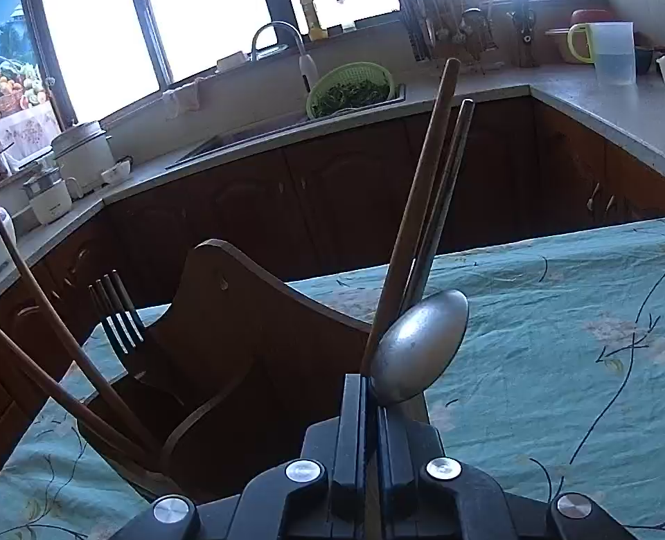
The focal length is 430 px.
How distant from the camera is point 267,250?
1.409 meters

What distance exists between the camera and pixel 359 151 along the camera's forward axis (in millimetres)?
1199

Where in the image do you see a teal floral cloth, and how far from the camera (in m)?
(632, 355), 0.240 m

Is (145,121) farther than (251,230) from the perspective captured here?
Yes

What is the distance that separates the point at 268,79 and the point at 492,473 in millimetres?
1809

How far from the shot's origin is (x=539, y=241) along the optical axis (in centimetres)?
39.7

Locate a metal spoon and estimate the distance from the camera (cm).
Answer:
(419, 347), 10.4 cm

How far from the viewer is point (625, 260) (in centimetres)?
31.9

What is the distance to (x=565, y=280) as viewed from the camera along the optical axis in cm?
33.0

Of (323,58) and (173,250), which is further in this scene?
(323,58)

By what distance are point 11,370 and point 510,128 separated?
154.6 centimetres

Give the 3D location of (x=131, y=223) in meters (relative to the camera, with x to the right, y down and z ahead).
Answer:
(-0.723, -0.167, 1.402)

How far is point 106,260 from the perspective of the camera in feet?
4.414

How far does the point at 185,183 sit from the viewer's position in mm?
1311

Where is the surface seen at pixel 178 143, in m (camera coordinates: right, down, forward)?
(-0.750, -0.606, 1.903)

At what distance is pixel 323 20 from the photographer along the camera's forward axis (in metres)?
1.681

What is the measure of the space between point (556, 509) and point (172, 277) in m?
1.581

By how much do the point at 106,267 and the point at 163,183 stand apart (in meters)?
0.361

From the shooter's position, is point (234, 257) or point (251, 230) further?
point (251, 230)

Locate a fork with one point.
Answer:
(119,316)
